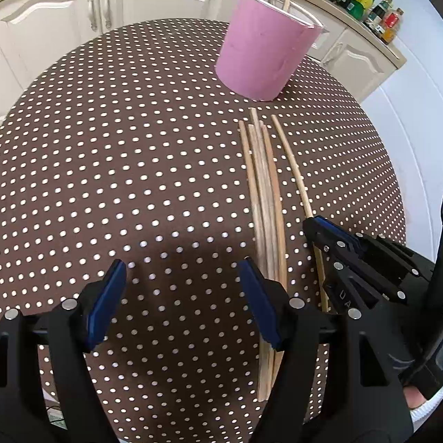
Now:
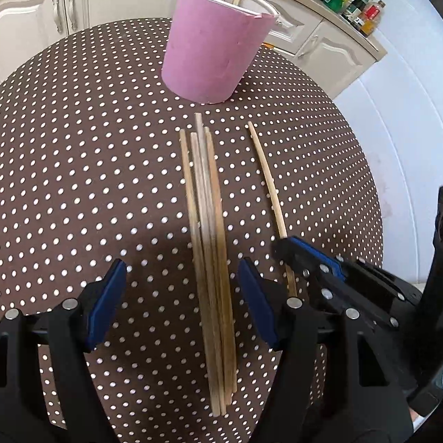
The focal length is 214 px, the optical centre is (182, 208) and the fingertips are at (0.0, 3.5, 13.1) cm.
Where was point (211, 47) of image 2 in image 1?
[269, 49]
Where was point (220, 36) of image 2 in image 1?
[277, 41]
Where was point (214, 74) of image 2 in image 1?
[268, 74]
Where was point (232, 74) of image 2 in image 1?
[284, 76]
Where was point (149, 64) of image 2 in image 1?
[203, 61]
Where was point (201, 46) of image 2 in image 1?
[260, 48]
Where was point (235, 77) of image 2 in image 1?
[285, 79]
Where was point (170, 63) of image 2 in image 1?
[228, 61]
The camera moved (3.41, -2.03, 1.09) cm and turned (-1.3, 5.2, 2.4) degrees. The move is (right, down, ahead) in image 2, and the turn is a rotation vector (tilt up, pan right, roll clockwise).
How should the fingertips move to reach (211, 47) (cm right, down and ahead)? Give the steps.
In image 1: (269, 49)
Lens distortion: too large to triangulate
Estimated depth ≈ 12.5 cm
Right of the camera ≈ 2.1 cm
Down from the camera ≈ -11.9 cm
From the fingertips = (right, down, depth) − fingertips = (2.1, -11.9, 12.5) − (0.0, 3.5, 13.1) = (2.1, -15.4, -0.6) cm
Is that point where the fingertips would close? no
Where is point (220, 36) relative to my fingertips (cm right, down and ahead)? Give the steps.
In image 1: (277, 41)
Lens distortion: too large to triangulate
Estimated depth ≈ 11.3 cm
Right of the camera ≈ 2.6 cm
Down from the camera ≈ -12.0 cm
From the fingertips = (right, down, depth) − fingertips = (2.6, -12.0, 11.3) − (0.0, 3.5, 13.1) = (2.6, -15.5, -1.8) cm
Is that point where the fingertips would close? no
